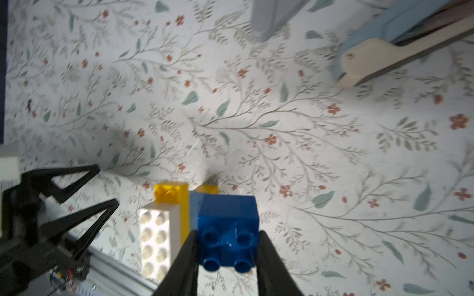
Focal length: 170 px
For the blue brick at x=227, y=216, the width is 32 mm.
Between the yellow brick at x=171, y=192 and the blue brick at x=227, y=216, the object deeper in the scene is the yellow brick.
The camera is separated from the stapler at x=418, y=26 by 173 mm.
